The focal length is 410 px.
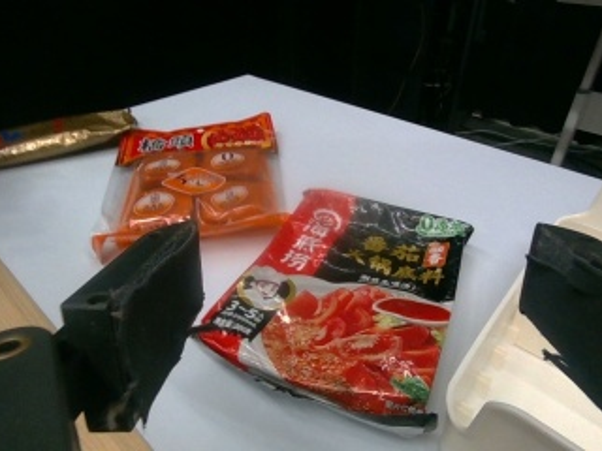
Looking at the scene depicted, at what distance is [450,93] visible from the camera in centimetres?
180.4

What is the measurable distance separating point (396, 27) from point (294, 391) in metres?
1.530

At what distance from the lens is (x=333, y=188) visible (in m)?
0.439

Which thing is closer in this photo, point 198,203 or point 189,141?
point 198,203

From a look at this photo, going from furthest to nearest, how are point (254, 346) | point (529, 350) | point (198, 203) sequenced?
point (198, 203), point (529, 350), point (254, 346)

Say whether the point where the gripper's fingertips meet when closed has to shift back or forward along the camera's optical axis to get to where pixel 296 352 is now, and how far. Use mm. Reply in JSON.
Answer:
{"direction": "forward", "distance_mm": 123}

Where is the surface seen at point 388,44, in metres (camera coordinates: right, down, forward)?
(0.327, -0.679, 1.509)

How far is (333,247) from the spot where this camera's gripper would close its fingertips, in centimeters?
21.0

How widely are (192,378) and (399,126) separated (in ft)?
1.472

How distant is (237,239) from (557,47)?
6.870 feet

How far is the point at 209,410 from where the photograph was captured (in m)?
0.239

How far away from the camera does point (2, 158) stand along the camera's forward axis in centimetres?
47.3

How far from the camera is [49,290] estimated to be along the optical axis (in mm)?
321

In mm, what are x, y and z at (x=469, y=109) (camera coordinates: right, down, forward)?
(944, -649, 2241)

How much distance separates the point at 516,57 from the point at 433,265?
2099 mm

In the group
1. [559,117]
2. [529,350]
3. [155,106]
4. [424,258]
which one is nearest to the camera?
[529,350]

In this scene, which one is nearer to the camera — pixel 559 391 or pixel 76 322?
pixel 76 322

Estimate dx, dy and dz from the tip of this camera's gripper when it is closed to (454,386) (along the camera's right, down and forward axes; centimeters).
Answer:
(5.7, 6.9, 7.5)

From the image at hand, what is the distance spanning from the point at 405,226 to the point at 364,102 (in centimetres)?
140.9

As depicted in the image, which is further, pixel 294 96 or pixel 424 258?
pixel 294 96

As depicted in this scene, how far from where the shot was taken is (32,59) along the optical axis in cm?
107.6

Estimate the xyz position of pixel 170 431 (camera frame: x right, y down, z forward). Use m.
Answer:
(-0.072, 0.114, 0.229)

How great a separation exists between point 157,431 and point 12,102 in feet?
3.773

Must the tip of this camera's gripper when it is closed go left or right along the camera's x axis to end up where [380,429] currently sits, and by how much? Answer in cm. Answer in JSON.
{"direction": "right", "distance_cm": 3.1}

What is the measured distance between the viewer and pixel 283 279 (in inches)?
11.30

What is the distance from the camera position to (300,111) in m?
0.627

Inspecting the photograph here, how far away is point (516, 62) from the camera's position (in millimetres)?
1973
